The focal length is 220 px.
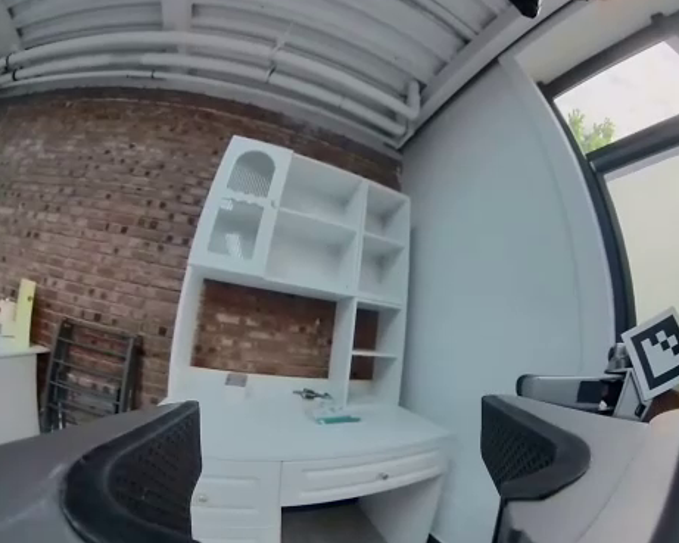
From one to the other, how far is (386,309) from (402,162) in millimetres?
1314

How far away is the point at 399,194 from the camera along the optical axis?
49.07 inches

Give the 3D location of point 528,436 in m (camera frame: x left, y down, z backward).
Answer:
(-0.071, 0.060, -0.054)

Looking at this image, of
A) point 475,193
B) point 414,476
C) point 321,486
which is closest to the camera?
point 321,486

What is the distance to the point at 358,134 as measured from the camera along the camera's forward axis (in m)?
1.636

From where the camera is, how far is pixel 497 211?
0.905 metres

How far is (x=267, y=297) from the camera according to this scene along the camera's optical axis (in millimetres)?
1148

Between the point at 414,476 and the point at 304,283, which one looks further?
the point at 304,283

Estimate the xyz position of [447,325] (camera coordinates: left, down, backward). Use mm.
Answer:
(-542, 268, -1029)

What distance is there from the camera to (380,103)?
126.3 cm

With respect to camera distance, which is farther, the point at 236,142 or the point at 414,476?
the point at 236,142

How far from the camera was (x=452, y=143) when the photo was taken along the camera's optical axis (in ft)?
4.118

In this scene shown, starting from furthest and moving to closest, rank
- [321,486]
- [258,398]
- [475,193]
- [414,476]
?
[475,193], [258,398], [414,476], [321,486]

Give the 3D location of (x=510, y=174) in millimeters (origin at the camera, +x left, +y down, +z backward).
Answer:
(-795, -478, -862)

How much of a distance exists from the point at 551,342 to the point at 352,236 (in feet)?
3.173

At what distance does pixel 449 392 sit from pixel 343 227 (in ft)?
3.088

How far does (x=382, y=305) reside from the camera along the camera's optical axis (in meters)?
1.042

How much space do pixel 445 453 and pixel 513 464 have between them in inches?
33.55

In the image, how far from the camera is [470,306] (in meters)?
0.936

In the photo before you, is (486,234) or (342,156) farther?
(342,156)

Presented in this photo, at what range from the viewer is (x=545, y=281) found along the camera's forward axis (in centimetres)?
64.7

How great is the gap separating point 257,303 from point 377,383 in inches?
30.73

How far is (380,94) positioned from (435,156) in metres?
0.545
